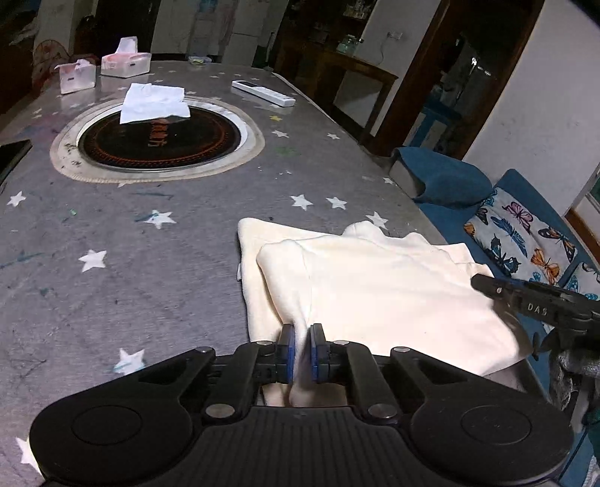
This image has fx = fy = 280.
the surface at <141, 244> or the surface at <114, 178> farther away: the surface at <114, 178>
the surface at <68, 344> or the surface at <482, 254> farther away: the surface at <482, 254>
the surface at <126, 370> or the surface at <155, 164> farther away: the surface at <155, 164>
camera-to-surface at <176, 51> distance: 306.8 cm
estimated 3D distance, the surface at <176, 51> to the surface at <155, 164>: 461.2 cm
